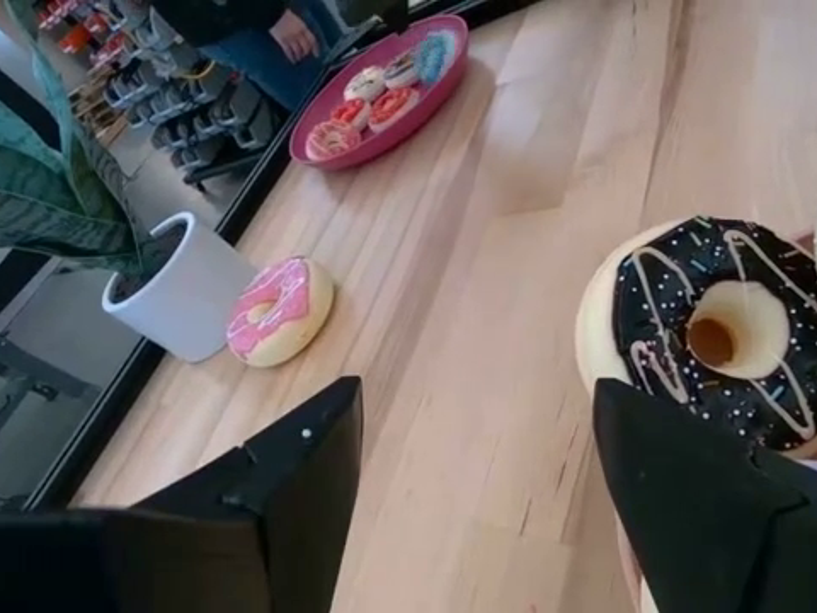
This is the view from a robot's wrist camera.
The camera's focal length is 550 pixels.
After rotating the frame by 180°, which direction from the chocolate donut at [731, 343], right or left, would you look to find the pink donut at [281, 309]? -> Right.
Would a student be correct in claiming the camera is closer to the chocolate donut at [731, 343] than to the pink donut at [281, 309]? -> Yes.
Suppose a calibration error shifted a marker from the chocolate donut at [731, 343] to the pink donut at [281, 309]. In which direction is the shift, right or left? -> Left.
